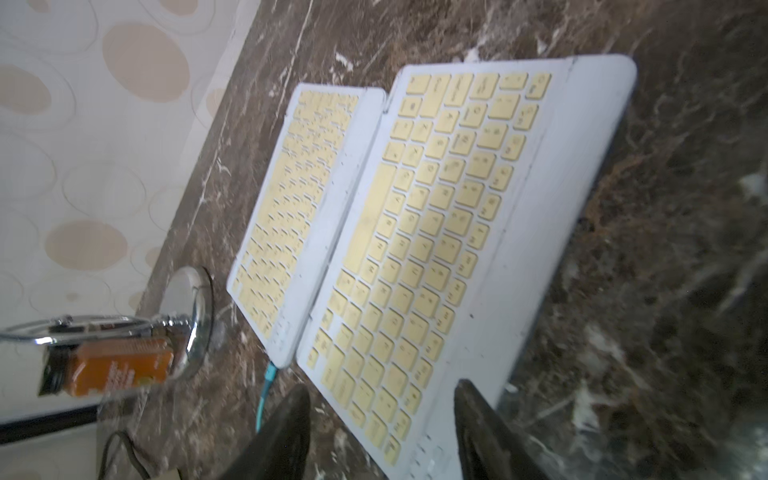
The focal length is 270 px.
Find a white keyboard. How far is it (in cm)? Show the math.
Location: (492, 141)
Opposite edges: (361, 443), (524, 60)
Apparent size = √((524 − 361)² + (443 − 60)²) = 416 px
Real size ≈ 24.8 cm
Depth = focal length × real size ÷ apparent size = 270 × 24.8 ÷ 416 = 16.1 cm
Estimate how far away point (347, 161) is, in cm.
23.3
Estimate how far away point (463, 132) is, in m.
0.17
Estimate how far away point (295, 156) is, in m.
0.28
